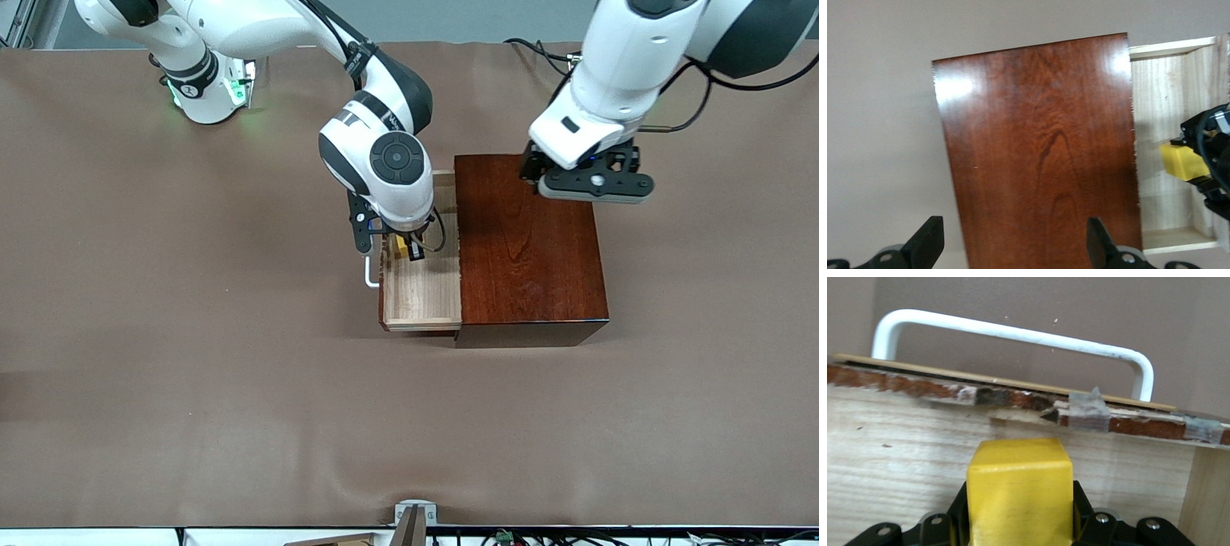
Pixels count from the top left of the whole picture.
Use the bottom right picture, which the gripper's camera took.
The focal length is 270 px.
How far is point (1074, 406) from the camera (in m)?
0.13
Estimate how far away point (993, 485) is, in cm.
12.2
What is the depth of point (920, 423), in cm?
18.3
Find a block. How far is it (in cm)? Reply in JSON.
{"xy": [1020, 502], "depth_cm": 12.4}
